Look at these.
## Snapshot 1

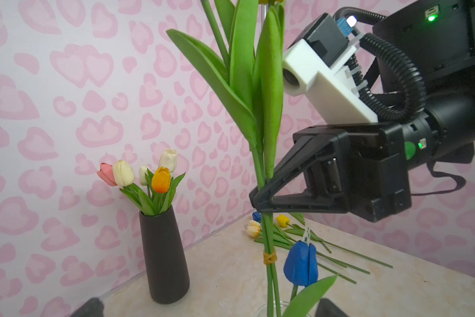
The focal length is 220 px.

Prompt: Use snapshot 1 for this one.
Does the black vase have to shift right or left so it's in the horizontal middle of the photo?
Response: right

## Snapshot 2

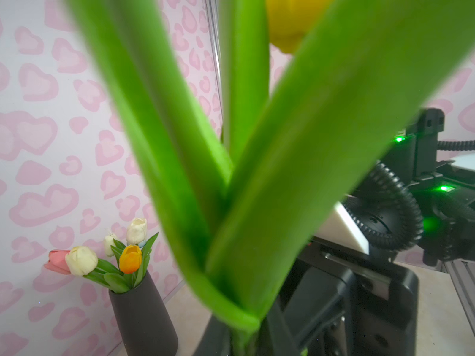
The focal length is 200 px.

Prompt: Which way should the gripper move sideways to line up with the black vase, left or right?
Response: left

